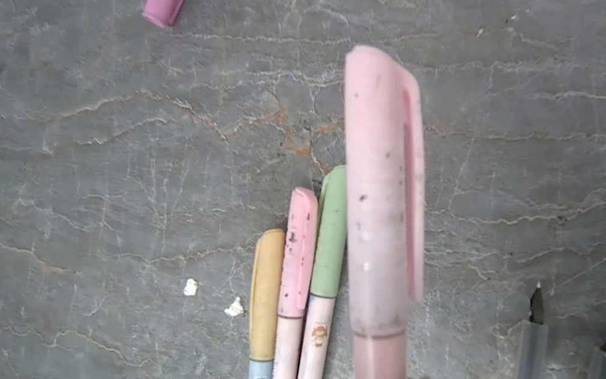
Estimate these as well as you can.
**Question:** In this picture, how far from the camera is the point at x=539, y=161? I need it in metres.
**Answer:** ~0.163 metres.

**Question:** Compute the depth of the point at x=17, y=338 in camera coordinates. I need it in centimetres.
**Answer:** ~28.6 centimetres.

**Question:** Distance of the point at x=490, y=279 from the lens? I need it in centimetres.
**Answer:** ~16.5 centimetres.

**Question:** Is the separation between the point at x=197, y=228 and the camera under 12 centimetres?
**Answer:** Nope.

